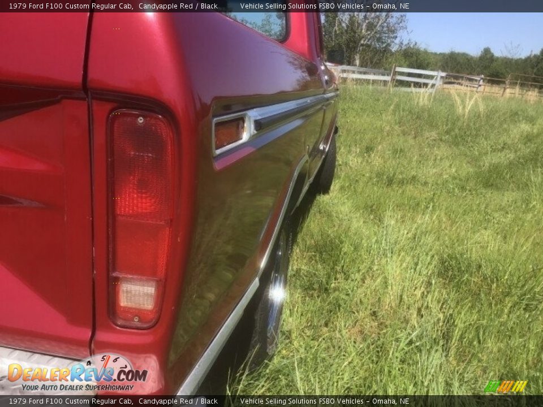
measured distance the chrome wheel rim at 276,291 to the white reverse light lens at 137,293: 1.00 meters
the red tail light lens at 139,215 distance from lens: 1.06 meters
the black tire at 270,302 to the red tail light lens at 139,215 dist: 0.91 meters
